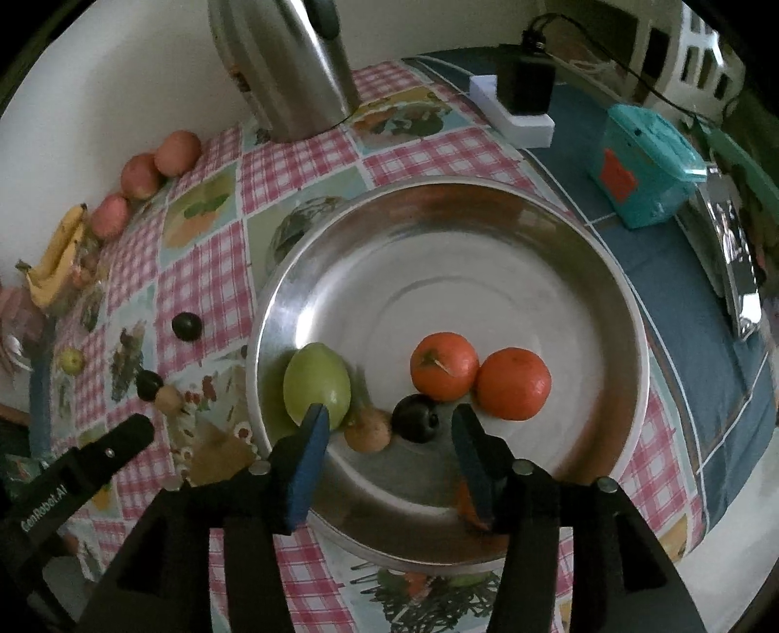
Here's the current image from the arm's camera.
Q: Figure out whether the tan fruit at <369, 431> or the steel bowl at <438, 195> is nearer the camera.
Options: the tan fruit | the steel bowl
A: the tan fruit
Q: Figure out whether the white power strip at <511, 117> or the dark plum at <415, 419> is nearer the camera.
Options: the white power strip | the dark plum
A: the dark plum
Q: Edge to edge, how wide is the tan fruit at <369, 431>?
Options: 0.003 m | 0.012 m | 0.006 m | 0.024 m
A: 0.024 m
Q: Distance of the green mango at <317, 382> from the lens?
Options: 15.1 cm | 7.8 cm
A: 15.1 cm
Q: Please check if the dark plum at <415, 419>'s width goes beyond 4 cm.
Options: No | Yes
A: No
